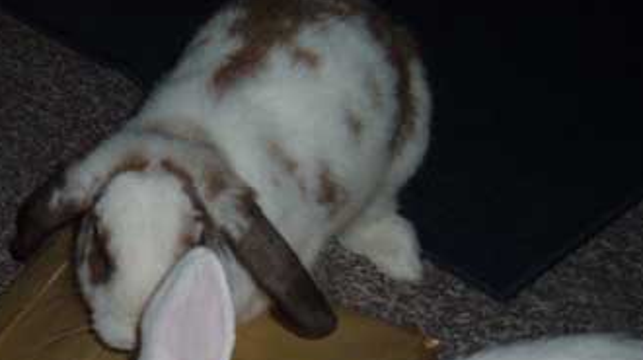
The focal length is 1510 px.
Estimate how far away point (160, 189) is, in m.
0.922
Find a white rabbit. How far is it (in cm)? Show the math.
Position in the image: (254, 162)
Opposite edges: (78, 271), (417, 57)
Span in pixels = √((417 − 78)² + (271 − 57)²) = 401 px
Physical span ≈ 26.8 cm
Distance from the camera = focal length × physical span / span in pixels = 1510 × 26.8 / 401 = 100.9 cm
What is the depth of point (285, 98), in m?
1.009
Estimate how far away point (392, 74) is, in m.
1.058
